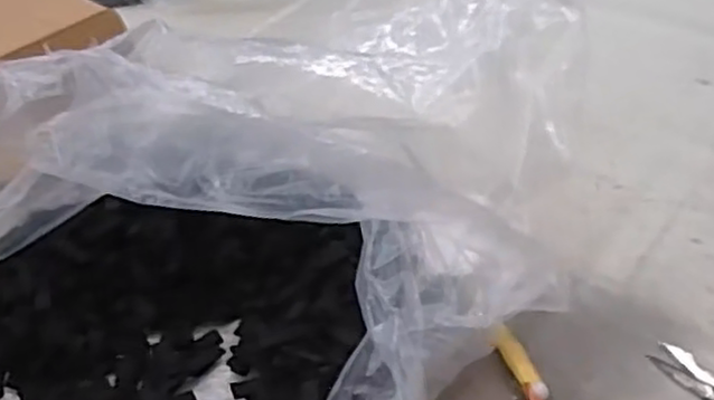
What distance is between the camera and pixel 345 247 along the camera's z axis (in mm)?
492

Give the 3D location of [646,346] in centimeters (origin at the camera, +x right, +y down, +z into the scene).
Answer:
(17.1, 8.8, 48.9)

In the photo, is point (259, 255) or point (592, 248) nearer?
point (259, 255)

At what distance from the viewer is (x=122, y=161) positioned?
402 millimetres

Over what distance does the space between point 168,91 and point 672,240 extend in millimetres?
373

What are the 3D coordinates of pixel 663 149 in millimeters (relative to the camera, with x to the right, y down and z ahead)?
(245, -42, 659)

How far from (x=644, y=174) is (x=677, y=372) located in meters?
0.20

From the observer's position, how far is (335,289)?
18.56 inches

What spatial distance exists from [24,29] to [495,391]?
54.3cm

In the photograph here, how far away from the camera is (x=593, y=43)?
2.618 feet

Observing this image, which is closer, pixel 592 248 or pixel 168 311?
pixel 168 311

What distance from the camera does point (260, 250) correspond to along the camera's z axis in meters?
0.50

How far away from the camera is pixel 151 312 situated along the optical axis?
46.5 centimetres

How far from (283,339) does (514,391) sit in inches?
5.31

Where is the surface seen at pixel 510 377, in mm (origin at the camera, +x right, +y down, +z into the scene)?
(87, 103, 463)

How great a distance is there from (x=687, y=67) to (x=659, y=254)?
0.29 metres

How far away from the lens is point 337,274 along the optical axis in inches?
18.96

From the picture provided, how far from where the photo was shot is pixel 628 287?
0.53m

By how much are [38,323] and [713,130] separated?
0.56 metres

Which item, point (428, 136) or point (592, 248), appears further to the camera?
point (592, 248)

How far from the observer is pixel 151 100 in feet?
1.27
